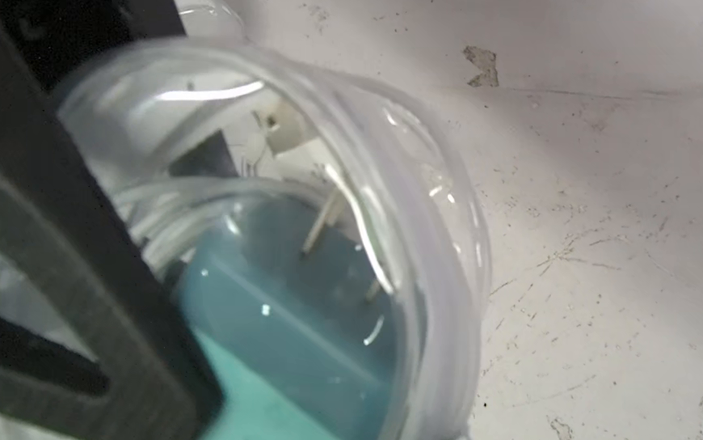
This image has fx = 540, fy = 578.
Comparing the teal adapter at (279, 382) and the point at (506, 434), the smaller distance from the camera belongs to the teal adapter at (279, 382).
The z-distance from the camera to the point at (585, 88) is 0.342 m.
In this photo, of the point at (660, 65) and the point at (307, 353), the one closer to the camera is the point at (307, 353).
